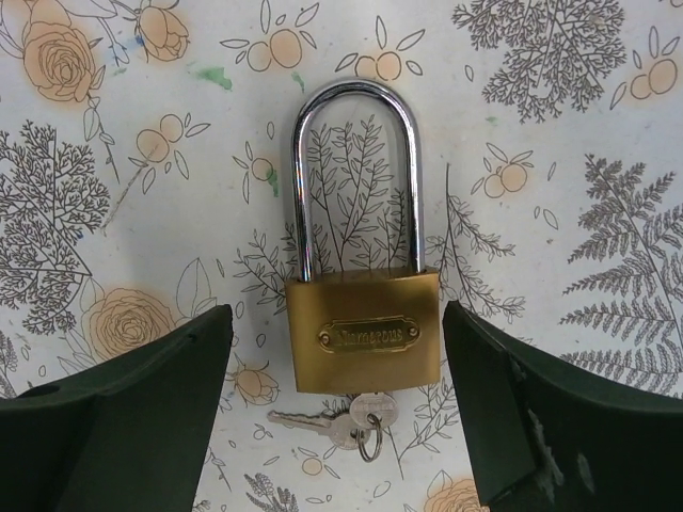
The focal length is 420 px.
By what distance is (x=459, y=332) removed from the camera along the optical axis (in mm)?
130

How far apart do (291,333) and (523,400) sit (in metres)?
0.091

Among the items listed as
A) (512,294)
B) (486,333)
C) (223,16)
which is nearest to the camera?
(486,333)

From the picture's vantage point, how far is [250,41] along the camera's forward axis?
0.480 ft

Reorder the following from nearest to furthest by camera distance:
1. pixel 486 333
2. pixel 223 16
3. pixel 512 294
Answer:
1. pixel 486 333
2. pixel 223 16
3. pixel 512 294

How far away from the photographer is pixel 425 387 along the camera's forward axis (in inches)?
6.96

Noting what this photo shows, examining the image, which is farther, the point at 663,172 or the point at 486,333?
the point at 663,172

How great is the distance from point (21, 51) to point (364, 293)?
0.151 meters

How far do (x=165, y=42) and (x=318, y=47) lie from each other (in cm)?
5.4

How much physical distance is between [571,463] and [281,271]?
12.0cm

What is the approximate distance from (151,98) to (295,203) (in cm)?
6.4

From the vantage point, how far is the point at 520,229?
159 mm

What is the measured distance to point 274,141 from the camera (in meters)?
0.154

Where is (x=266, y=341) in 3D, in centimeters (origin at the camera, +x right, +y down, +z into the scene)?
(-3.1, 3.4, 17.4)

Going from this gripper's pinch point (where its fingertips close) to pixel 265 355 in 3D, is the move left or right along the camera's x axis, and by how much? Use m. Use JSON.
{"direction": "left", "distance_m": 0.031}

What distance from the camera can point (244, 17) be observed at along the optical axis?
0.144 metres

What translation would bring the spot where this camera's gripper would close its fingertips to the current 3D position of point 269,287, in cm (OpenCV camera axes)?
(-2.8, -0.8, 1.9)

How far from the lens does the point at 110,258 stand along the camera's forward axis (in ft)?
0.548

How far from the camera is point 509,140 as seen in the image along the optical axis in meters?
0.152

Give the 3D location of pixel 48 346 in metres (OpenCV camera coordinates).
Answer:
(-0.126, 0.037, 0.177)

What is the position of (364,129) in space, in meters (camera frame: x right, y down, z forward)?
(0.008, -0.048, 0.152)

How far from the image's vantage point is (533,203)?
157mm

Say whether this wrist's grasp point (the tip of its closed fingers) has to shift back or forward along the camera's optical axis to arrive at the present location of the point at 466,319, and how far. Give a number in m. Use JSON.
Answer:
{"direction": "back", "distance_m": 0.023}

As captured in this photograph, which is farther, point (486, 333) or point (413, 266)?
point (413, 266)

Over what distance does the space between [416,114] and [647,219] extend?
0.096 meters

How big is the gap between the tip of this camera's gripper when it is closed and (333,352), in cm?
1.6

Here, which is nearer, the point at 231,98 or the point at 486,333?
the point at 486,333
